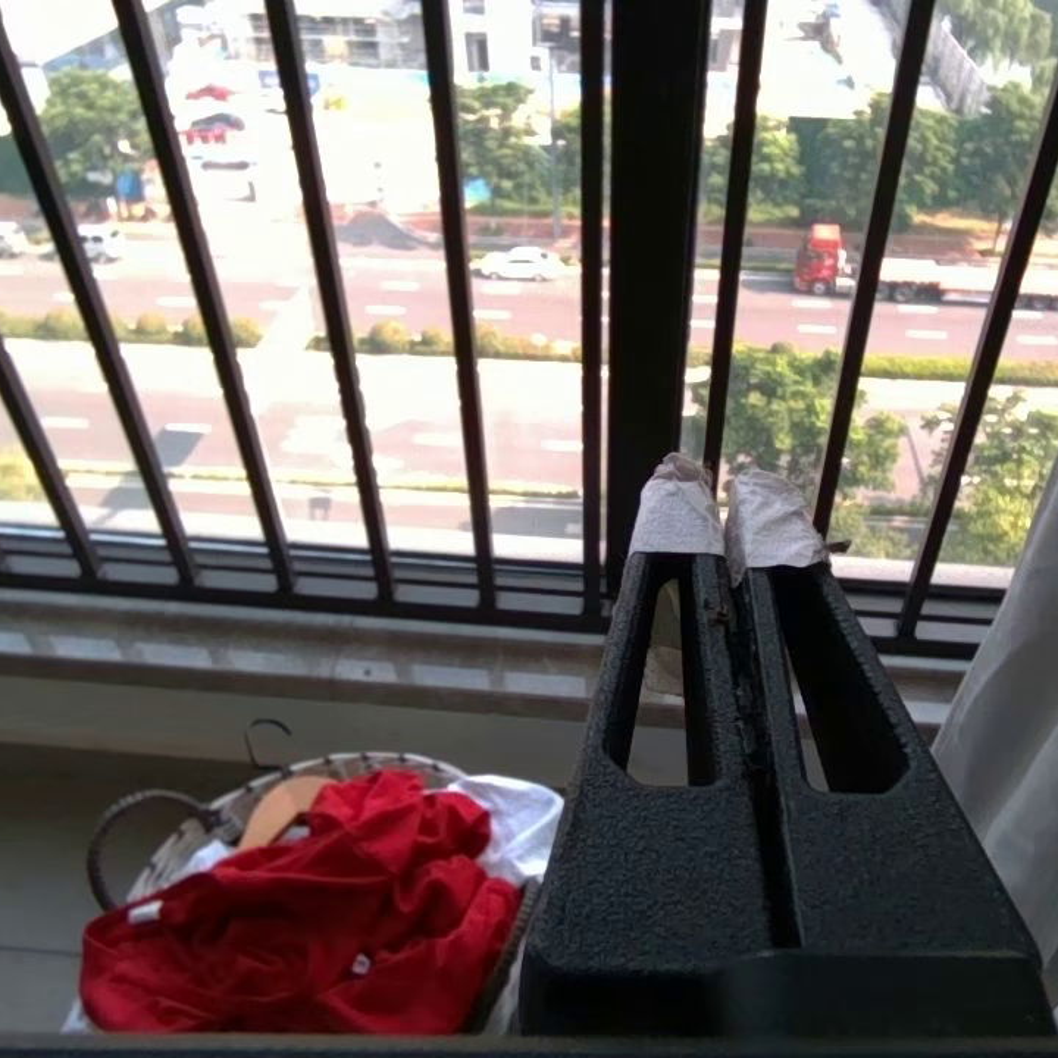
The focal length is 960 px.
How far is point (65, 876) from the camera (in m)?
1.286
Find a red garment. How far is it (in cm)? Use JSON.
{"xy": [376, 891], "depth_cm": 71.1}
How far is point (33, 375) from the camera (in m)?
1.108
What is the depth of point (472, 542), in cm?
123.9
